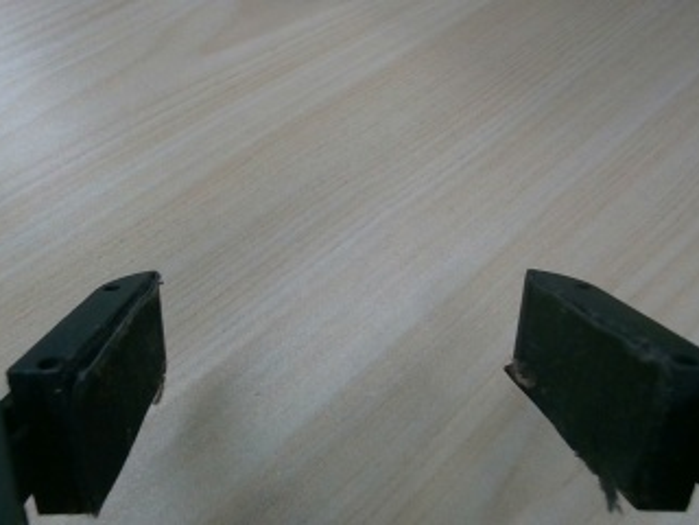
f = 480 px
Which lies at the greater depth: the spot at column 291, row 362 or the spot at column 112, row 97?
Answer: The spot at column 112, row 97
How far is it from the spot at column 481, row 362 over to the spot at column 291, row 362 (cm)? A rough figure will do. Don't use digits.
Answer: Five centimetres
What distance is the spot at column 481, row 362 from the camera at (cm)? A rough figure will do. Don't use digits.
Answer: Thirteen centimetres
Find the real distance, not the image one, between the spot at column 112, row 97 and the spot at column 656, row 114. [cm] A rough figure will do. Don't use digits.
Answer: Twenty centimetres
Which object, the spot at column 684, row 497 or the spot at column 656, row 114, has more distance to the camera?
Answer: The spot at column 656, row 114
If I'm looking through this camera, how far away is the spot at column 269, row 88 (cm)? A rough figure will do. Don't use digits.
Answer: Seventeen centimetres
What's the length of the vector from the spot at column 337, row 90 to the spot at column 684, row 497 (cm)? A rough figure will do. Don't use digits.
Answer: Fifteen centimetres
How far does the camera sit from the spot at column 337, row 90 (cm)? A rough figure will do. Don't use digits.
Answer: Eighteen centimetres
